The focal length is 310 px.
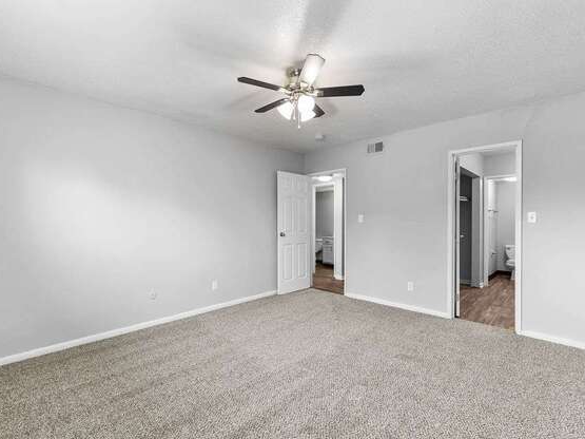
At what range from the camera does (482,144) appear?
3.58 meters

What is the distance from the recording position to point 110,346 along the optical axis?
299cm

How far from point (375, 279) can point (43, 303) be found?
394 centimetres

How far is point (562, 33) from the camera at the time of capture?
6.71ft

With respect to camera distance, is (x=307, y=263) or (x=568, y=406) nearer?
(x=568, y=406)

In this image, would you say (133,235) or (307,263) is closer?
(133,235)

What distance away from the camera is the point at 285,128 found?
4053mm

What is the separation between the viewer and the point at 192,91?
115 inches

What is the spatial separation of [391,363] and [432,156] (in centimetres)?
263

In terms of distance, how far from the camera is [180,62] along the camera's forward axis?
242 cm

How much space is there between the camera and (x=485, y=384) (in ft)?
7.64

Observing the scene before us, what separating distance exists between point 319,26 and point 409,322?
3241 mm

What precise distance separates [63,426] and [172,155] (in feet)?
9.10

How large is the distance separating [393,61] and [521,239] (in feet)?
7.80

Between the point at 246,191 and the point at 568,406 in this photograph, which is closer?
the point at 568,406

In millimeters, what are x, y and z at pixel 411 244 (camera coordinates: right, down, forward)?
(1610, 333, 4183)

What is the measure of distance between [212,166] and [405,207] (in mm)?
2694

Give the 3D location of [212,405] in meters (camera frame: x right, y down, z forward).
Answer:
(-0.54, 1.25, 2.06)

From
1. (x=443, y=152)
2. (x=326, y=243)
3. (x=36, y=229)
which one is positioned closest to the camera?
(x=36, y=229)

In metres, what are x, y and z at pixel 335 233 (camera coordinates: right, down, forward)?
(0.92, 0.30, 6.59)

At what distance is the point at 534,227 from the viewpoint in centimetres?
325

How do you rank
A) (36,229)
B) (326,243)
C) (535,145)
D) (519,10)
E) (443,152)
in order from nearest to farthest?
(519,10), (36,229), (535,145), (443,152), (326,243)

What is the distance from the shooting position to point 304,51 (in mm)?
2226
